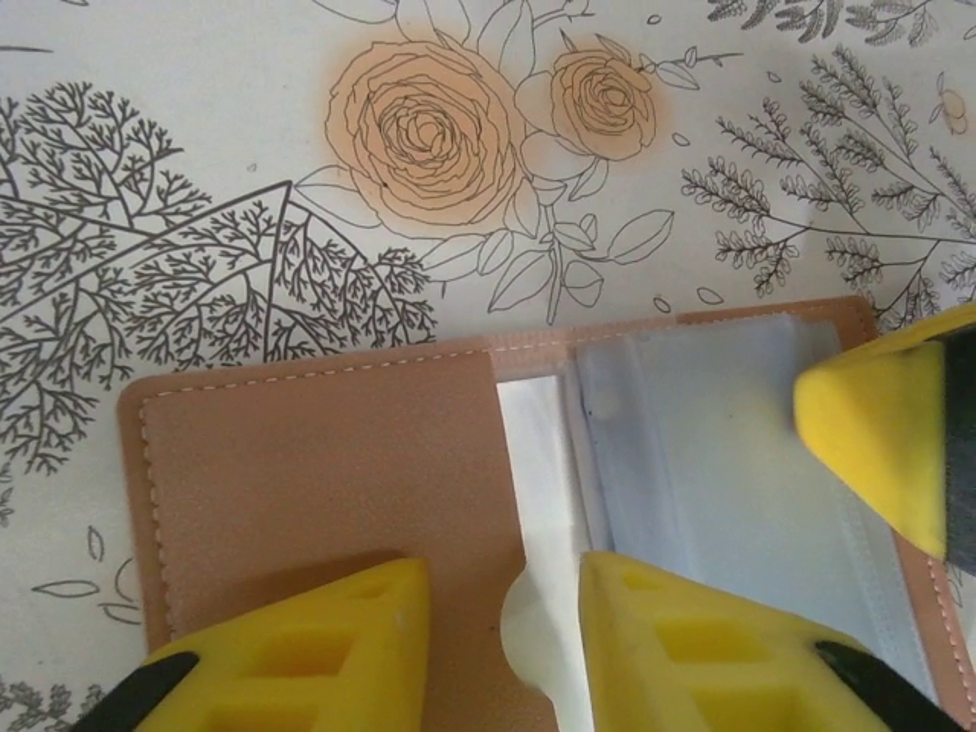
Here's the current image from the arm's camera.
[request] By how much, and which way, is the card holder at <296, 473> off to the side of the gripper in millimeters?
[reply] 33 millimetres left
[request] Give me the range from the camera to the card holder at <296, 473>. Answer in millimeters.
[reply] 95 millimetres
